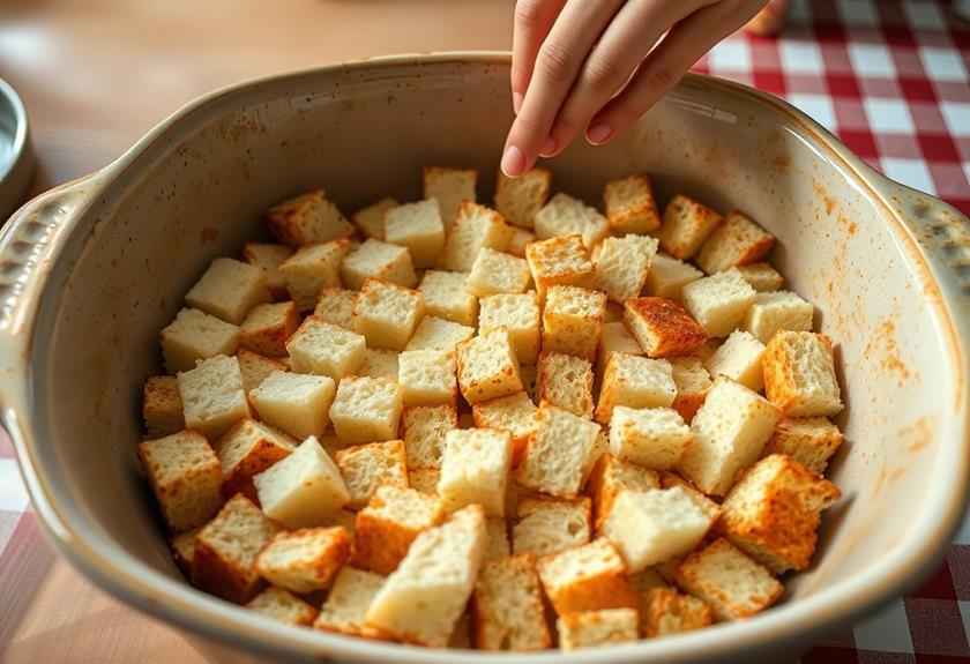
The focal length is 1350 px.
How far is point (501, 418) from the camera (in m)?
0.448
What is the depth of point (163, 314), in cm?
48.5
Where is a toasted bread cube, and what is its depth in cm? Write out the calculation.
Pixel: (432, 581)
Endpoints: (394, 638), (480, 507)
Size in pixels = sqrt((480 - 394)^2 + (638 - 507)^2) = 157 px
Physical size: about 4.3 cm
Depth = focal length * physical size / size in pixels = 1350 * 4.3 / 157 = 37.0 cm
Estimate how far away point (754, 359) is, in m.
0.465
